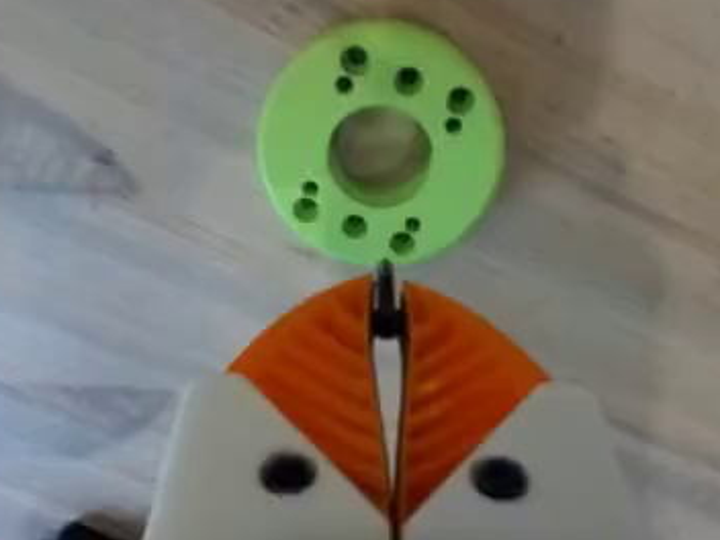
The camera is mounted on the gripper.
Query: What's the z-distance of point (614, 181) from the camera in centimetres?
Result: 29 cm
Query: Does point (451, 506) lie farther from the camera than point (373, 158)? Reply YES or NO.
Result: NO
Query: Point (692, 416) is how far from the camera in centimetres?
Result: 34 cm
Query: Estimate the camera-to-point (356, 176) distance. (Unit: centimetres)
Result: 29 cm
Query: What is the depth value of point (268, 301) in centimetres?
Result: 32 cm
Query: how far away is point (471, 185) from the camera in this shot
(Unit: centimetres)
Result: 27 cm
